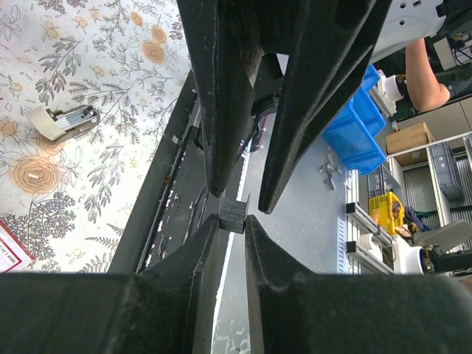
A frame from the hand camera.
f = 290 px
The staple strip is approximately 1.3 centimeters in width.
